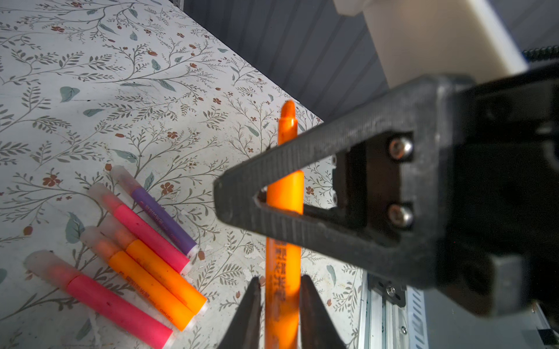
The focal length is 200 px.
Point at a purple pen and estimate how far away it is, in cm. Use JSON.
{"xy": [181, 239], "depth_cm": 21.9}
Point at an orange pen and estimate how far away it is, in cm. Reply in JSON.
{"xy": [284, 197], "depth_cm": 8.2}
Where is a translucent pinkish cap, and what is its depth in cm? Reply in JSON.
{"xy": [121, 175], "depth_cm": 23.0}
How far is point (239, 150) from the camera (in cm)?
34.9
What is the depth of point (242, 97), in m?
0.439
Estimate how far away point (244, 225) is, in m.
0.076
